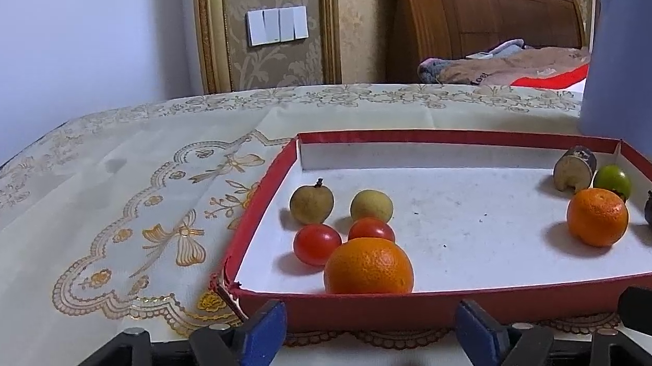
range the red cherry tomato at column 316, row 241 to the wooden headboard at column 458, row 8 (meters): 1.33
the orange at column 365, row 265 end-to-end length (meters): 0.04
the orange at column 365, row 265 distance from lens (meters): 0.17
